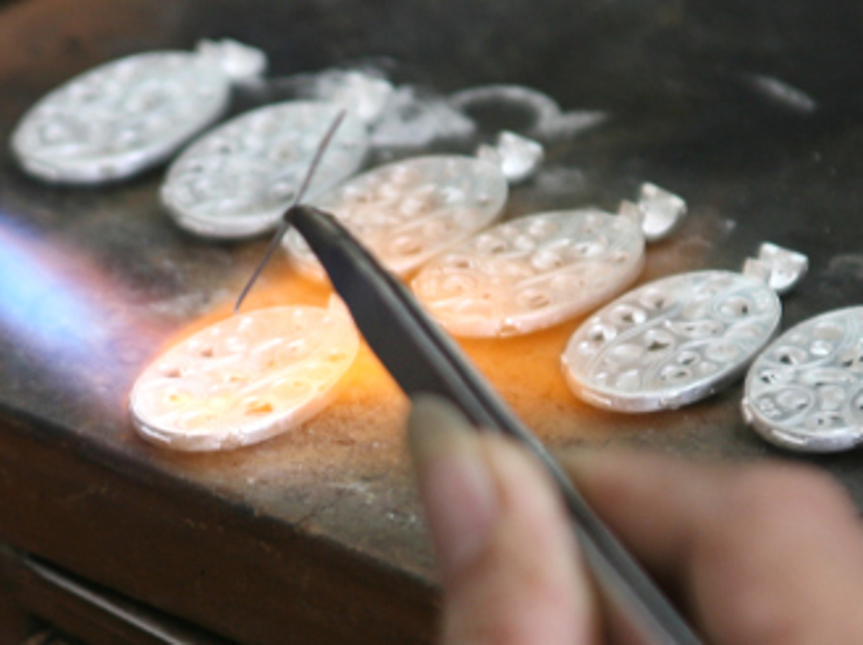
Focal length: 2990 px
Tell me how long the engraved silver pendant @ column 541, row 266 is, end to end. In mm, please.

51

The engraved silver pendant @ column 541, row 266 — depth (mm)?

552

